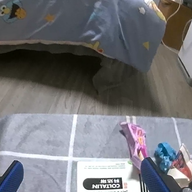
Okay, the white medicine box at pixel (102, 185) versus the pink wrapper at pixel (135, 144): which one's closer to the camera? the white medicine box
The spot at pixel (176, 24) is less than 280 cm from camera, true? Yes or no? yes
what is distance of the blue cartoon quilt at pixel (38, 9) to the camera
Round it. 52 cm
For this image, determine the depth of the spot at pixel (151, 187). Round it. 9 cm
